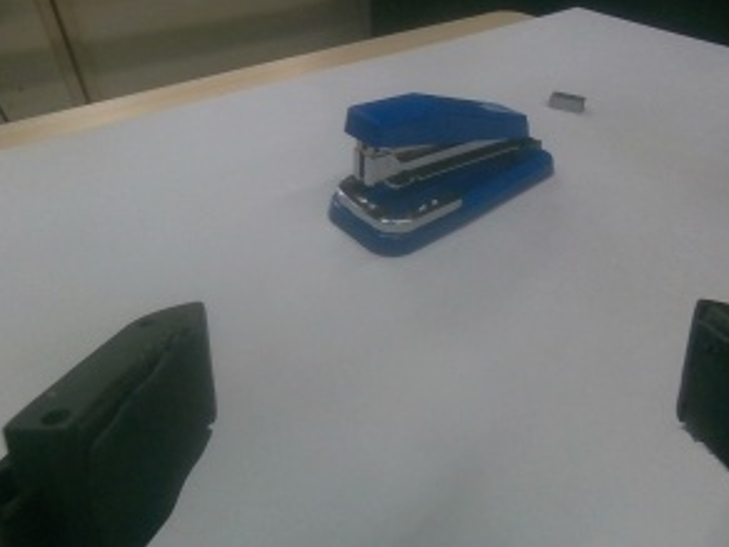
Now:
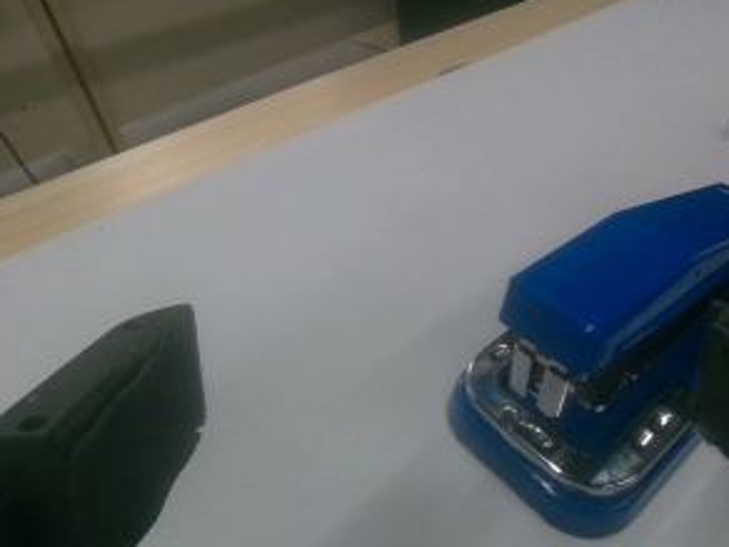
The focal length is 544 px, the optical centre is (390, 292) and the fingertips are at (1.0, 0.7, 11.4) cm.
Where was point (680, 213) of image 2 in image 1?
[450, 100]
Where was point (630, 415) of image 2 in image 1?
[417, 198]
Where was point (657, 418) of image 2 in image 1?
[431, 201]
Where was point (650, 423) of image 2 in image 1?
[427, 202]
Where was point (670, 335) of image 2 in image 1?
[446, 165]
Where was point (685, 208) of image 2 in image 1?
[456, 100]
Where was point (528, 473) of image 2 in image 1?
[364, 229]
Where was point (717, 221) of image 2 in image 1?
[470, 105]
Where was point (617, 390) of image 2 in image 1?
[409, 181]
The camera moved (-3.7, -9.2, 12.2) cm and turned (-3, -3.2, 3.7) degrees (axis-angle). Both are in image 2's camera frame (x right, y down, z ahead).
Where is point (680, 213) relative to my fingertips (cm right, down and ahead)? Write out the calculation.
In image 1: (450, 100)
Lens distortion: small
Without the rotation = (450, 100) rotated by (3, 3.2, -3.7) degrees = (469, 61)
Disparity in x = 469 − 680 = -211 px
Pixels from centre = 469 − 390 = 79 px
Depth = (focal length × move right − pixels from centre × move ahead) ÷ disparity = (544 × (-3.7) − 79 × 12.2) ÷ (-211) = (-2012.8 − 963.8) ÷ (-211) = -2976.6 ÷ (-211) = 14.1 cm
Right of the camera = (x − centre x) × depth ÷ focal length = (680 − 390) × 14.1 ÷ 544 = 7.5 cm
Down from the camera = (y − centre y) × depth ÷ focal length = (213 − 292) × 14.1 ÷ 544 = -2.0 cm
From the fingertips = (right, down, depth) − fingertips = (7.5, -2.0, 14.1) − (1.0, 0.7, 11.4) = (6.5, -2.7, 2.7) cm
Between the fingers? no
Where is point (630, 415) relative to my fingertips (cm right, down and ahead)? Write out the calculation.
In image 1: (417, 198)
Lens distortion: small
Without the rotation = (417, 198) rotated by (3, 3.2, -3.7) degrees = (441, 165)
Disparity in y = 165 − 415 = -250 px
Pixels from centre = 165 − 292 = -127 px
Depth = (focal length × move down − pixels from centre × move ahead) ÷ disparity = (544 × (-9.2) − (-127) × 12.2) ÷ (-250) = (-5004.8 − (-1549.4)) ÷ (-250) = -3455.4 ÷ (-250) = 13.8 cm
Right of the camera = (x − centre x) × depth ÷ focal length = (630 − 390) × 13.8 ÷ 544 = 6.1 cm
Down from the camera = (y − centre y) × depth ÷ focal length = (415 − 292) × 13.8 ÷ 544 = 3.1 cm
From the fingertips = (right, down, depth) − fingertips = (6.1, 3.1, 13.8) − (1.0, 0.7, 11.4) = (5.1, 2.4, 2.4) cm
Between the fingers? no
